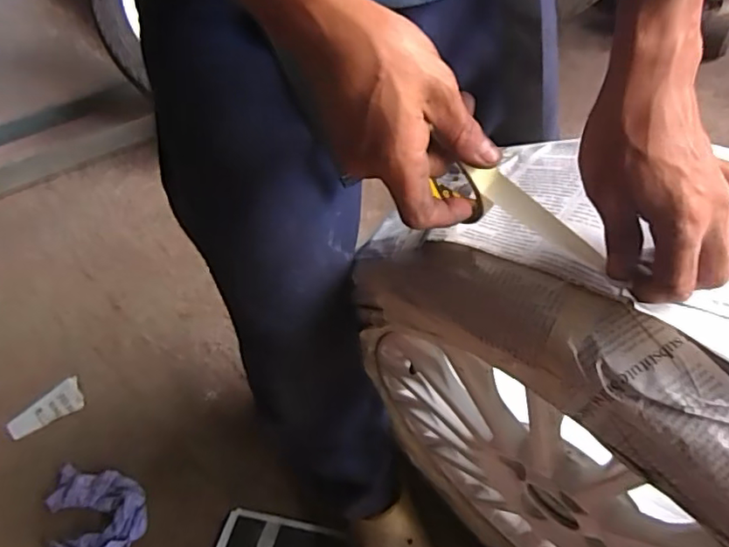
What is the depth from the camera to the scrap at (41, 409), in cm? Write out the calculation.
Edges: (6, 428), (81, 390)
Physical size across the view ≈ 14.9 cm
Size in the image = √((81 − 6)² + (428 − 390)²) = 84 px
Focal length ≈ 570 px
Depth = focal length × physical size ÷ size in the image = 570 × 14.9 ÷ 84 = 101.1 cm
